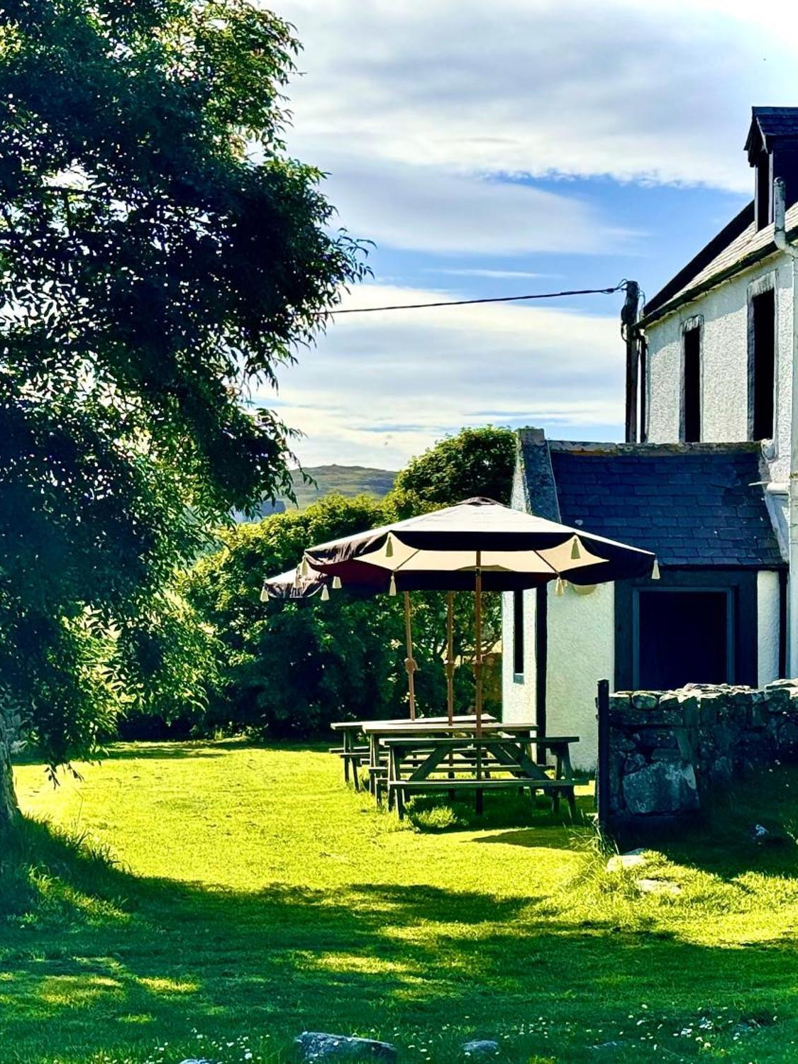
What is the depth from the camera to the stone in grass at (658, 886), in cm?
1113.3
